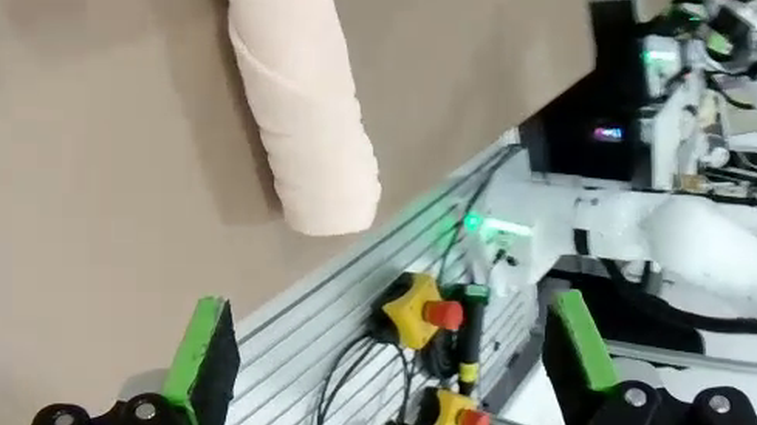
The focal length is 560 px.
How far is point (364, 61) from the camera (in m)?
0.48
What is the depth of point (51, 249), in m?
0.29
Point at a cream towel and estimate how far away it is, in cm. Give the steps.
Location: (299, 90)
Edges: (244, 96), (350, 71)
Span in pixels = √((350 - 244)² + (96 - 71)²) = 109 px
Actual span ≈ 7.3 cm
Depth = focal length · actual span / span in pixels = 560 · 7.3 / 109 = 37.5 cm
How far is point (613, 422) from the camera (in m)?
0.08
